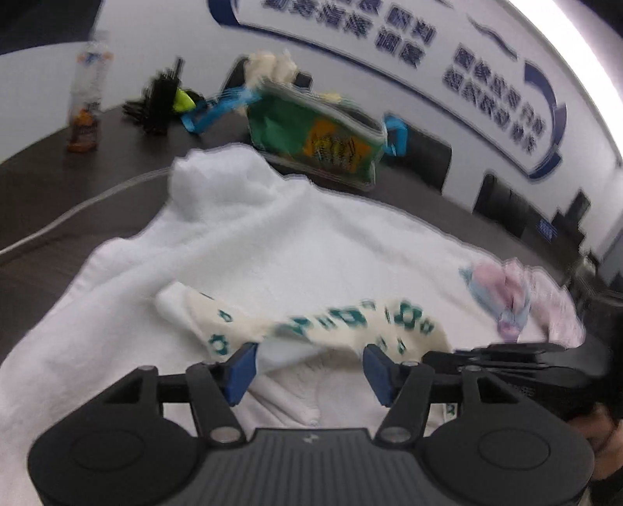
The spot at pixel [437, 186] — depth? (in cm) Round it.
156 centimeters
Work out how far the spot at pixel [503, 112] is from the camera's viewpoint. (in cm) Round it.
205 centimeters
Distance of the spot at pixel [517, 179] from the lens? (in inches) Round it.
100 inches
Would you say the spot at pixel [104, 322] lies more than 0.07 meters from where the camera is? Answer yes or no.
yes
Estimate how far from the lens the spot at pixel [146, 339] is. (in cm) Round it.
18 centimeters
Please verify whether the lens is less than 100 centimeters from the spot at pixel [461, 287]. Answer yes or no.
yes
